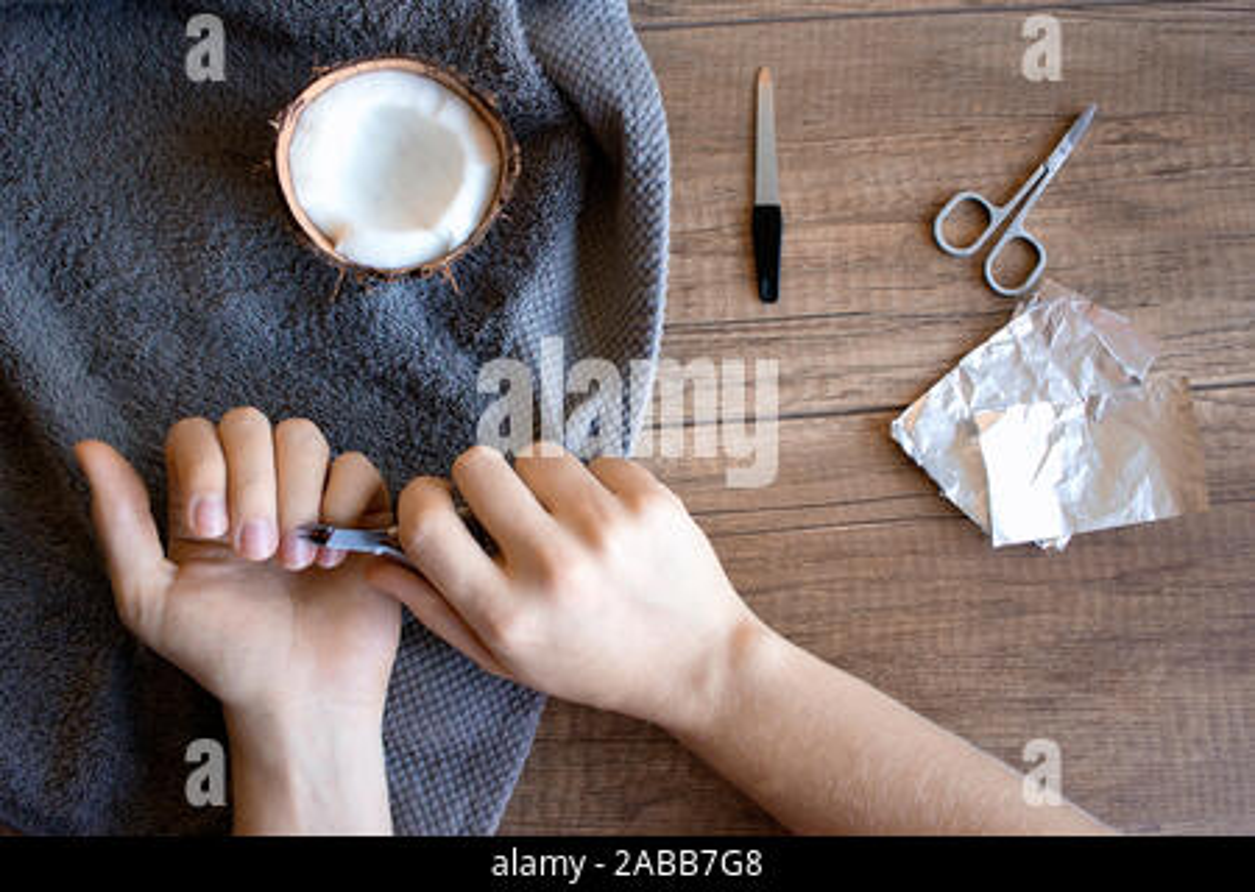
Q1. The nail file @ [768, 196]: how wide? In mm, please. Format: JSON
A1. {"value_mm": 12}

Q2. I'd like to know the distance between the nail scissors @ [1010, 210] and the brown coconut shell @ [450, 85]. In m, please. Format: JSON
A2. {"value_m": 0.286}

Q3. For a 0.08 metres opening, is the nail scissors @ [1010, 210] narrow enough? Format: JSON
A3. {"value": true}

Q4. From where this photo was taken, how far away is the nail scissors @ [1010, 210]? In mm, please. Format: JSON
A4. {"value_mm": 806}

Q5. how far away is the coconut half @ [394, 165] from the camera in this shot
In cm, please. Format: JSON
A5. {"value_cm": 72.9}

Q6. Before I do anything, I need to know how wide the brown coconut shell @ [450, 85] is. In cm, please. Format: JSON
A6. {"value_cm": 10.8}

